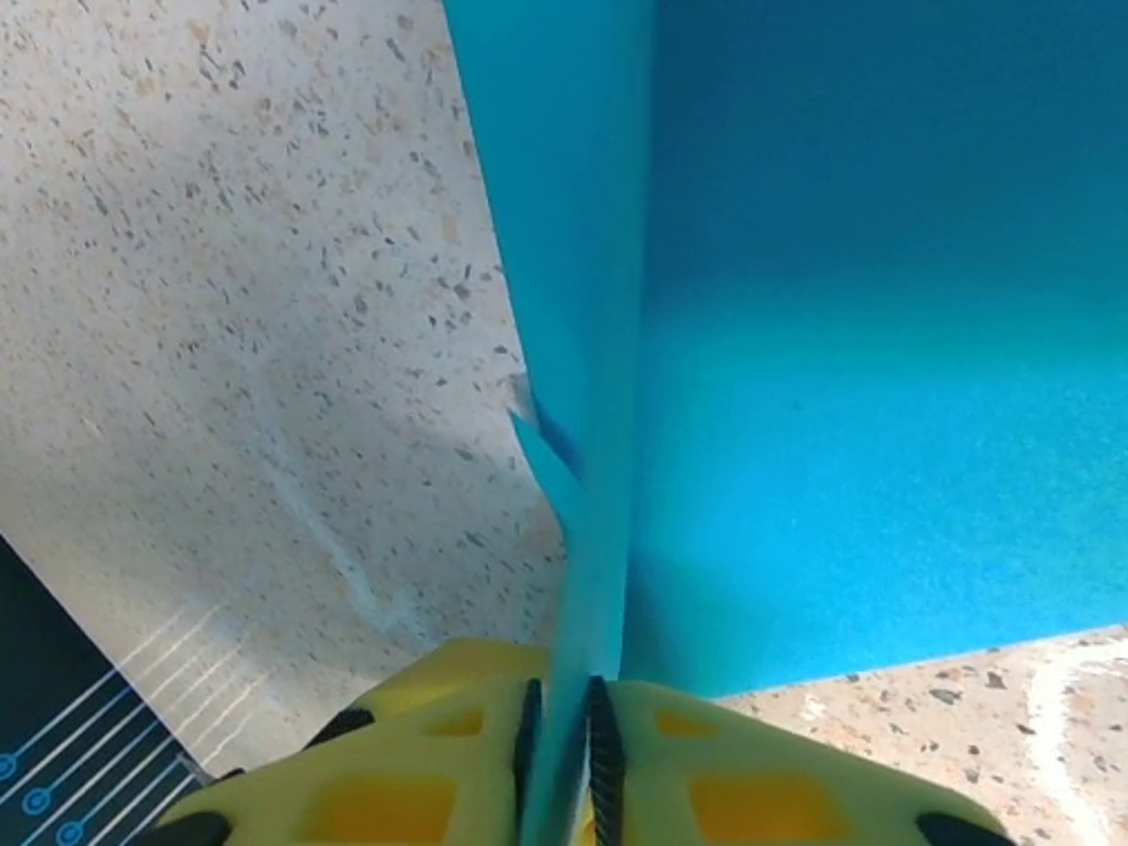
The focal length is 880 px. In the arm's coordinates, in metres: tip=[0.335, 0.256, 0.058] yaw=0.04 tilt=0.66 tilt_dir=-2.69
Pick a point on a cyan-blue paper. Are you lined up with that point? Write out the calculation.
Cyan-blue paper: at (945, 341)
Going straight down, the gripper lands at: (751, 471)
Gap right in the picture ≈ 0.018 m
Gap up in the picture ≈ 0.028 m
Picture right, in the arm's axes = (cos(yaw), sin(yaw)) = (cos(0.04), sin(0.04)) = (0.999, 0.040)
Picture up, in the arm's axes = (-sin(yaw), cos(yaw)) = (-0.040, 0.999)
Move = gap right × picture right + gap up × picture up = 0.018 × (0.999, 0.040) + 0.028 × (-0.040, 0.999) = (0.017, 0.029) m
Target = tip + move = (0.335, 0.256) + (0.017, 0.029) = (0.352, 0.285) m
Length of the move = √(0.017² + 0.029²) = 0.034 m
Lined up (within 0.02 m)? 0.034 ≥ 0.02, so no
